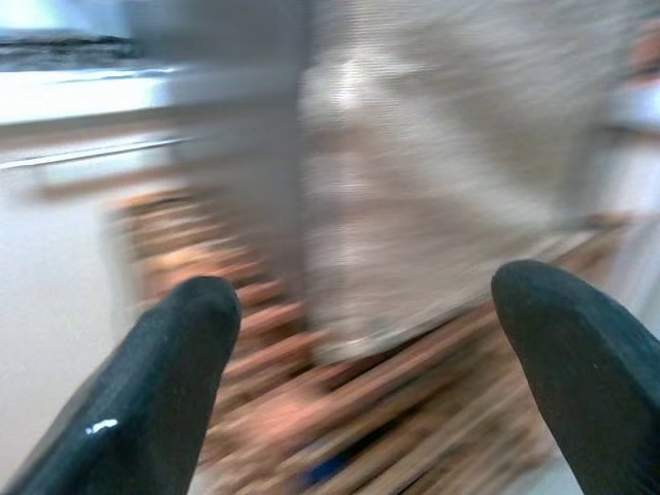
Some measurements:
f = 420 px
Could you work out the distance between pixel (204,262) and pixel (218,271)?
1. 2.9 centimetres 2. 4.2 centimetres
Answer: 1.
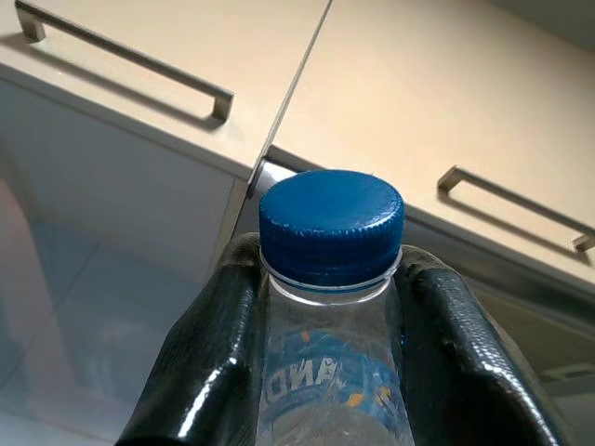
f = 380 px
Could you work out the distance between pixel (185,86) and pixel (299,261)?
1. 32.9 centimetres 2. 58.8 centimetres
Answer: 1.
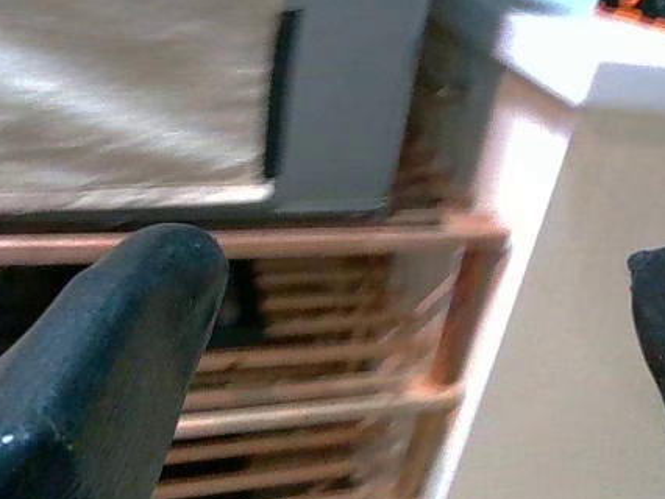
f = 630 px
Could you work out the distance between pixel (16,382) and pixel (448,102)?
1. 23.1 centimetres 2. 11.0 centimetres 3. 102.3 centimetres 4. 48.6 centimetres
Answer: 4.
